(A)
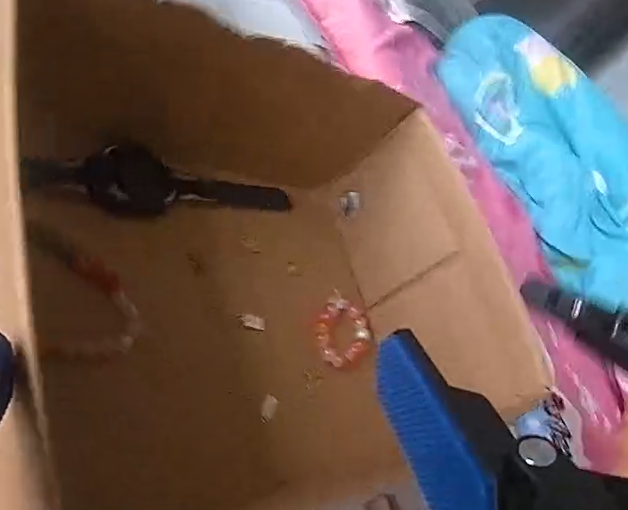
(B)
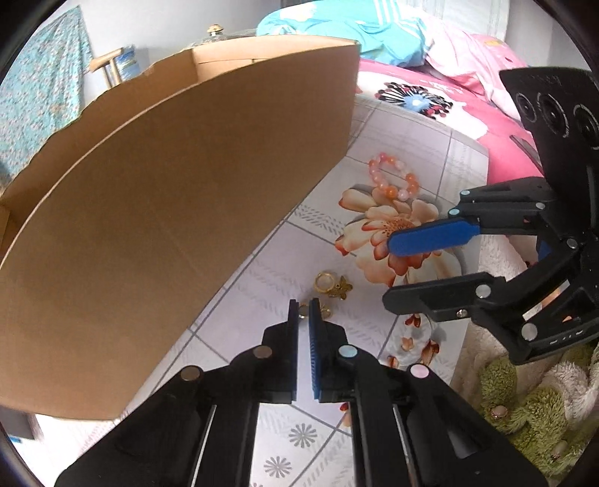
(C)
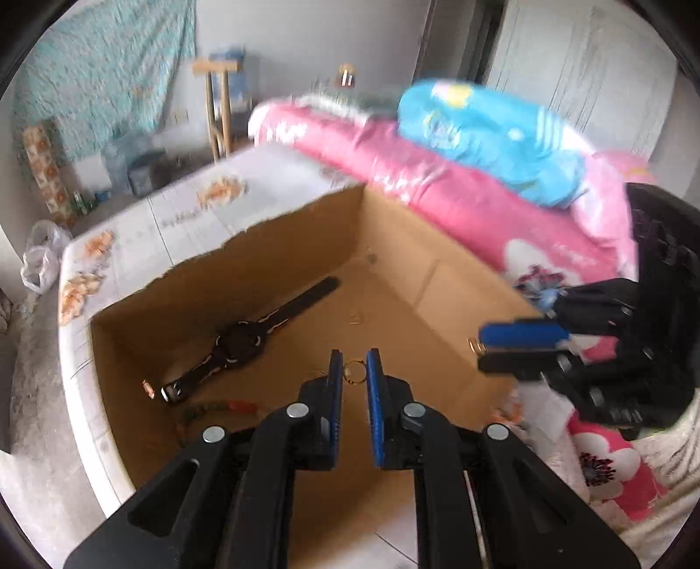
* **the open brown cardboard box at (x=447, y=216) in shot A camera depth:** 371 mm.
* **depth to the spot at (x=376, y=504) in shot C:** 185 mm.
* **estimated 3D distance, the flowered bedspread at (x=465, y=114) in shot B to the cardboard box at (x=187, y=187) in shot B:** 395 mm.
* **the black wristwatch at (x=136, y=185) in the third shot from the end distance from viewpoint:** 291 mm.
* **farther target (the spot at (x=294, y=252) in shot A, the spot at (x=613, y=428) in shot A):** The spot at (x=613, y=428) in shot A.
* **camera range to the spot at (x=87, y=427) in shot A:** 220 mm.
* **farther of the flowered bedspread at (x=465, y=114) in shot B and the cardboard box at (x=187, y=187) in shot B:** The flowered bedspread.
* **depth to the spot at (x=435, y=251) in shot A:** 376 mm.
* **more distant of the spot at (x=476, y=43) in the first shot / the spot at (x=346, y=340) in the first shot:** The spot at (x=476, y=43) in the first shot.
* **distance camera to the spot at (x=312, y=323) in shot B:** 96 mm.
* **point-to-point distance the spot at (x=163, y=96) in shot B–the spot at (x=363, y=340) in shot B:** 320 mm.
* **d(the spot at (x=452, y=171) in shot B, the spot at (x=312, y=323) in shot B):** 213 mm.
